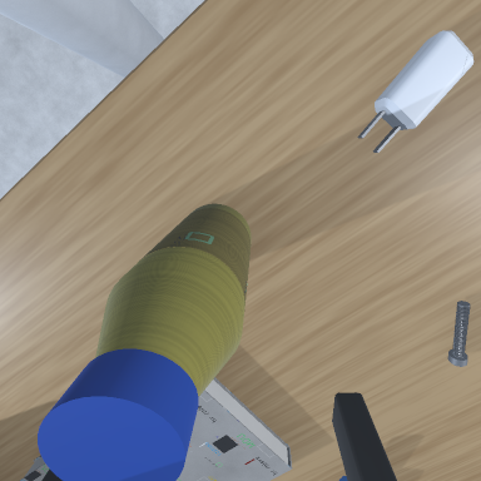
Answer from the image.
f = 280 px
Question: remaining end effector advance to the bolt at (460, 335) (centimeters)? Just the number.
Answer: 9.8

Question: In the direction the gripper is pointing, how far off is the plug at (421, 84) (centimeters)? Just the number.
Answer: 8.6

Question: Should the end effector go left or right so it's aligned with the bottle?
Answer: left

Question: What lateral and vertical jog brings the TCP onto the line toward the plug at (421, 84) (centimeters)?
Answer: right by 9.3; up by 11.6

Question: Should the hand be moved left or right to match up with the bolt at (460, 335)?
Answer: right

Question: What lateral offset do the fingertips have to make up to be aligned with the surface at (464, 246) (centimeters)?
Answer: right by 15.2

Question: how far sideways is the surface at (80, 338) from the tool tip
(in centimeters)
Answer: left by 13.1

